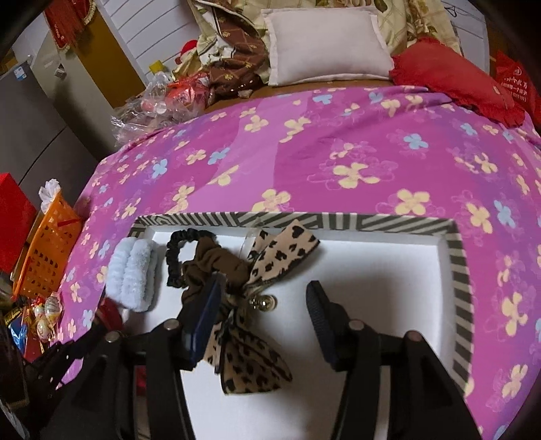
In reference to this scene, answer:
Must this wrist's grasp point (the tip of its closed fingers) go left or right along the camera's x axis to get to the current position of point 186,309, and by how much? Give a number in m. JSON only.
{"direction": "left", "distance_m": 0.036}

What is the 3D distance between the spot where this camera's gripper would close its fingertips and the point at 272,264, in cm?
2.1

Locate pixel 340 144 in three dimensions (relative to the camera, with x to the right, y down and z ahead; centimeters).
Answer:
(10.0, -10.9, 23.0)

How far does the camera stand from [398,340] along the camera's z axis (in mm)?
65

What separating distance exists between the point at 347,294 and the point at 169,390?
0.132 m

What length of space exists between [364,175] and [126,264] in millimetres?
266

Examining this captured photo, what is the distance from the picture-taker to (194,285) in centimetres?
14.1

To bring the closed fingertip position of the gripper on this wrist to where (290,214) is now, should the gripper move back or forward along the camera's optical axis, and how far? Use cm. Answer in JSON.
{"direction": "forward", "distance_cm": 2.3}

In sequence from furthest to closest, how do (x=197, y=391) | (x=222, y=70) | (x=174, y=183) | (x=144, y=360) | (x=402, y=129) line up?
(x=222, y=70), (x=174, y=183), (x=402, y=129), (x=197, y=391), (x=144, y=360)

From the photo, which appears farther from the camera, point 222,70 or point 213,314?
point 222,70

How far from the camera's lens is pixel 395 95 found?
226 millimetres

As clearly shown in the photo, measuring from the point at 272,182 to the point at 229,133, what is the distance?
182mm

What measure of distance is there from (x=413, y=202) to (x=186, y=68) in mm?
873

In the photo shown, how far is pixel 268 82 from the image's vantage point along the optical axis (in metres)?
0.523

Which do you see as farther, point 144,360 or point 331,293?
point 331,293

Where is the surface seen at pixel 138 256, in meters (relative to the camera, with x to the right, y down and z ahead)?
(-0.128, 0.026, 0.187)

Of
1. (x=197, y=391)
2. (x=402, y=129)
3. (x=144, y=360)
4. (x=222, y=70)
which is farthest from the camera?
(x=222, y=70)

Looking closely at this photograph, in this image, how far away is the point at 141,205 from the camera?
316 mm

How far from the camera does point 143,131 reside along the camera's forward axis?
0.564 meters

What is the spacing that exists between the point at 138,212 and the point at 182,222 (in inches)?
6.42

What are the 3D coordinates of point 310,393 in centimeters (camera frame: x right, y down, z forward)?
(3.4, 11.2, 10.8)

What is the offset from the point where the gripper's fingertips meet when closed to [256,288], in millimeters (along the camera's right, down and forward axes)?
(-4, 6, 19)

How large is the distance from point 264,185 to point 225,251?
0.358 feet

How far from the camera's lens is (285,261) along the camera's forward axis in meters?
0.141

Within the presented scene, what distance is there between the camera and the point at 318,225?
15.4 centimetres

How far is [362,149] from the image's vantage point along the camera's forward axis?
0.710 feet

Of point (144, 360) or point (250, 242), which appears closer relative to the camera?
point (144, 360)
